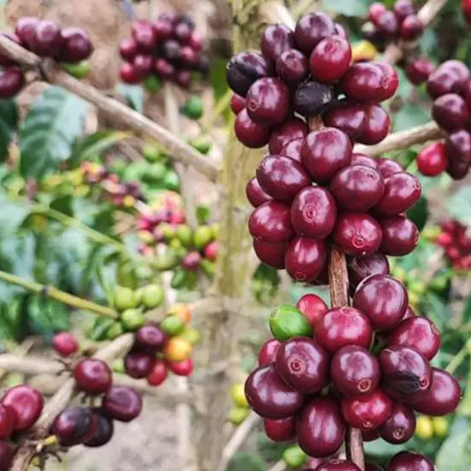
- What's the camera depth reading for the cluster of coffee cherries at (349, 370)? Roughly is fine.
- ~190 mm
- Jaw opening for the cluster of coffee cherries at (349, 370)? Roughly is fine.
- ~48 mm
